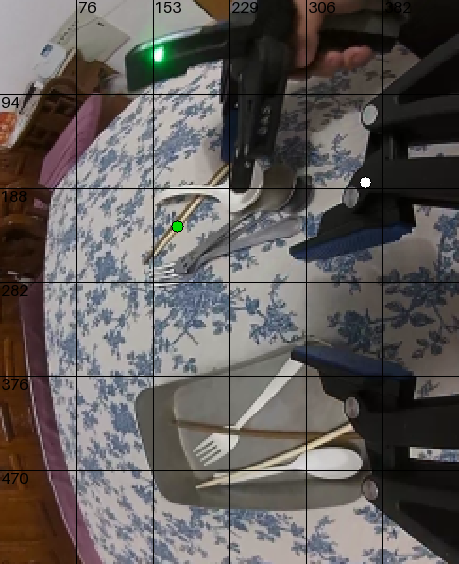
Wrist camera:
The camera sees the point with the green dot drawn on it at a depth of 327 millimetres.
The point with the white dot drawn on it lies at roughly 73 millimetres from the camera.
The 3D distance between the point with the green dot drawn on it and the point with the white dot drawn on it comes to 276 millimetres.
